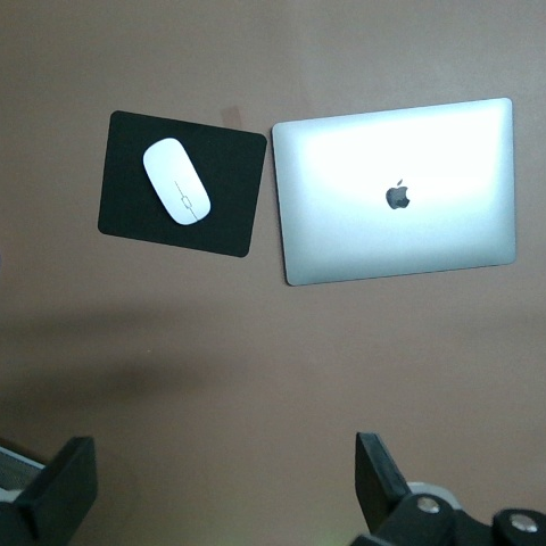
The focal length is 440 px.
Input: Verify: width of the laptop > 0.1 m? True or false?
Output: True.
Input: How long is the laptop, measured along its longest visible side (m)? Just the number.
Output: 0.305
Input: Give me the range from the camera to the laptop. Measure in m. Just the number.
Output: 0.570
